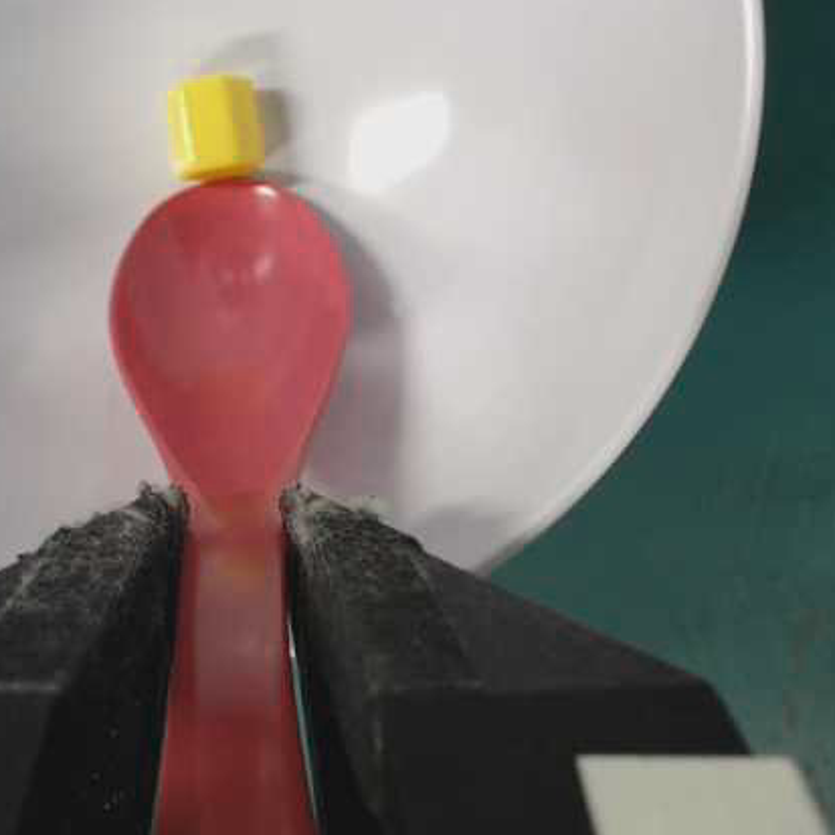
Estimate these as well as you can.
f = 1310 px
**I'm about to grab the yellow hexagonal prism block seen at x=217, y=124. How wide is it, in mm?**
Around 16 mm.

